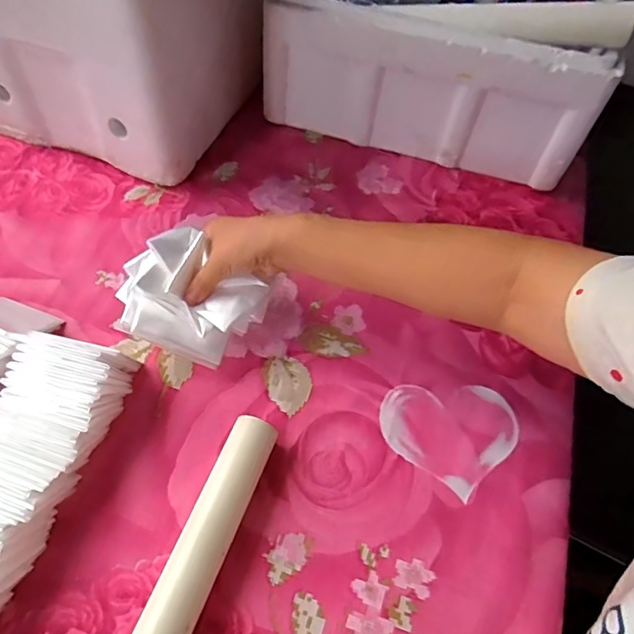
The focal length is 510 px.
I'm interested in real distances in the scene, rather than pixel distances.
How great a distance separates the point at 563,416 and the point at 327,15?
0.496 metres

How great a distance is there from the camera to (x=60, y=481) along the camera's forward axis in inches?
14.97

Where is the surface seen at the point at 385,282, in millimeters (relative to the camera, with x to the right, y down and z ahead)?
(55, -25, 425)

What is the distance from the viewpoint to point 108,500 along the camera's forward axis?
0.409 m

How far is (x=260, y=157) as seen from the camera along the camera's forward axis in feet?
2.233

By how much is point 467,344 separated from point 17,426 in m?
0.431

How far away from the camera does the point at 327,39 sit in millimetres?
619

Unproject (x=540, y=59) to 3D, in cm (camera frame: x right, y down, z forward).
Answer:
(22.9, -26.2, 58.0)

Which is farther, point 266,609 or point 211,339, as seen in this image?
point 211,339

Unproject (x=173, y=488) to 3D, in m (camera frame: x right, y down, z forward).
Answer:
(-0.127, 0.151, 0.421)

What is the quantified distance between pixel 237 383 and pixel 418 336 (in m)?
0.197

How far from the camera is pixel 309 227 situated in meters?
0.427

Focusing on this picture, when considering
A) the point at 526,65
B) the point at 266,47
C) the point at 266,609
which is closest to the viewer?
the point at 266,609

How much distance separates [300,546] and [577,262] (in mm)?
297

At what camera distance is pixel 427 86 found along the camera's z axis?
2.025 feet

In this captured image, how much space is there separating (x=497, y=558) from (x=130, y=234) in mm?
504

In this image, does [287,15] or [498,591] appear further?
[287,15]

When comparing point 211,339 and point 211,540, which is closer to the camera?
point 211,540

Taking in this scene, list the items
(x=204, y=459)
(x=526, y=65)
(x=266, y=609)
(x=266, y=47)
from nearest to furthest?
(x=266, y=609) < (x=204, y=459) < (x=526, y=65) < (x=266, y=47)

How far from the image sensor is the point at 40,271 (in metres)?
0.544

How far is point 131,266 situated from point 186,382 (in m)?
0.121

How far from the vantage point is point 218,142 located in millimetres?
689

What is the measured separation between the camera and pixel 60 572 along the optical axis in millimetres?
371
